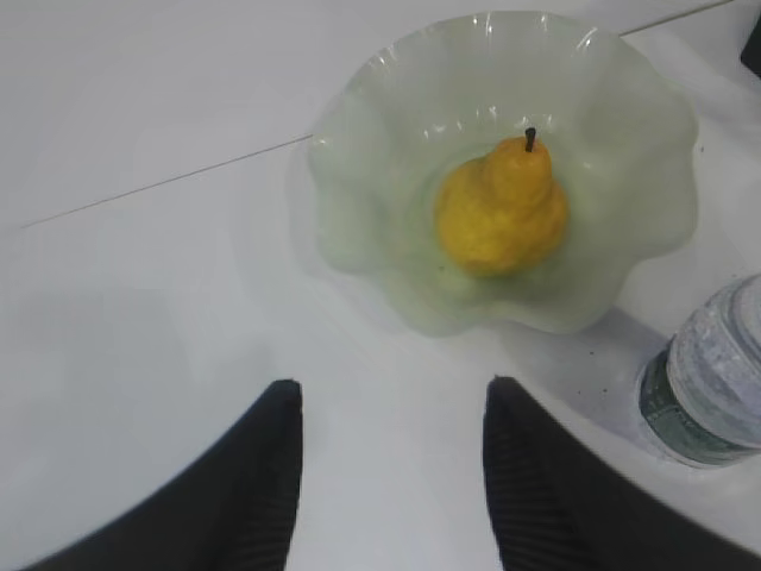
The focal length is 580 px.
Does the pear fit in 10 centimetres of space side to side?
Yes
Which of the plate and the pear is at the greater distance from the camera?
The plate
